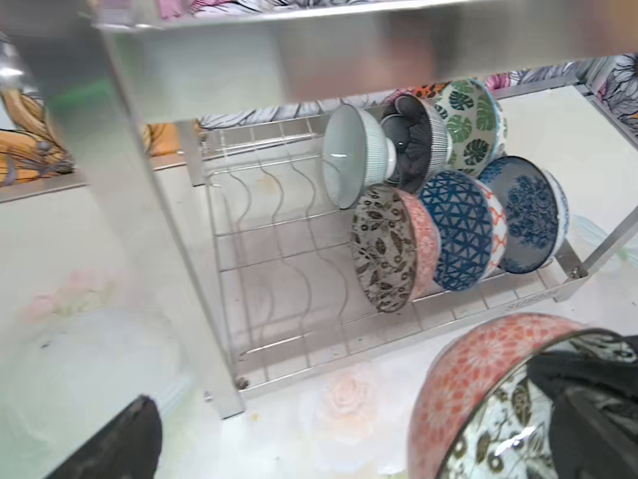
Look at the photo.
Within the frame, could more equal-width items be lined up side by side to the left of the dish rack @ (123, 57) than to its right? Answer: No
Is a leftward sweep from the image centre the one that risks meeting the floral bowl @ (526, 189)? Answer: No
